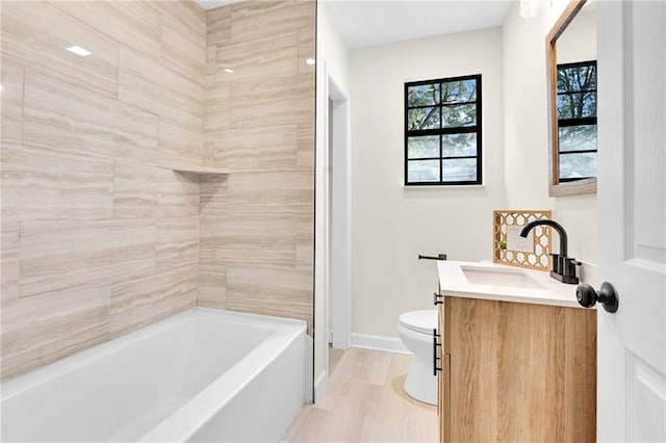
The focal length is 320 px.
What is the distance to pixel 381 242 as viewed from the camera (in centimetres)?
266

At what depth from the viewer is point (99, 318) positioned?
153 centimetres

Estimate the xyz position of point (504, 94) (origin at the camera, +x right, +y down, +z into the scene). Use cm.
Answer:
(125, -93, 235)

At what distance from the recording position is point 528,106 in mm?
1816

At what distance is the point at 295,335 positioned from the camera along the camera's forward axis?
1778 mm

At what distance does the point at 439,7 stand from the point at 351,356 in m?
2.63

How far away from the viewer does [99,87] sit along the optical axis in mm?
1505

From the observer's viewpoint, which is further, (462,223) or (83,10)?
(462,223)

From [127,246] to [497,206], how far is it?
242 cm

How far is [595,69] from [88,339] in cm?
237

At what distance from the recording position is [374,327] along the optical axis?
2697 mm

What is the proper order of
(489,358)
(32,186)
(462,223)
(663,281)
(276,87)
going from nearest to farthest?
(663,281) → (489,358) → (32,186) → (276,87) → (462,223)

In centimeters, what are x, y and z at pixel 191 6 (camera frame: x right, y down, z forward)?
(-91, -139, 208)

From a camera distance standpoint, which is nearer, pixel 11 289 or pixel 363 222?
pixel 11 289

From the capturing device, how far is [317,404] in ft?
6.28

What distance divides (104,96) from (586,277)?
2.23 m

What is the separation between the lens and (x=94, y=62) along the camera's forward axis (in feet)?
4.86

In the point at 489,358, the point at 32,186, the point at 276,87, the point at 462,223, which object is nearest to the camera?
the point at 489,358

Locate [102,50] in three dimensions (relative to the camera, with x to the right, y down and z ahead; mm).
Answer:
(-1089, -808, 1516)

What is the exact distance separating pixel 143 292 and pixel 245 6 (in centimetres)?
189

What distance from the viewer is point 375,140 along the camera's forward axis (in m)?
2.66

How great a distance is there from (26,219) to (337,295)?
6.48ft

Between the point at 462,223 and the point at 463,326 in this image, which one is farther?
the point at 462,223
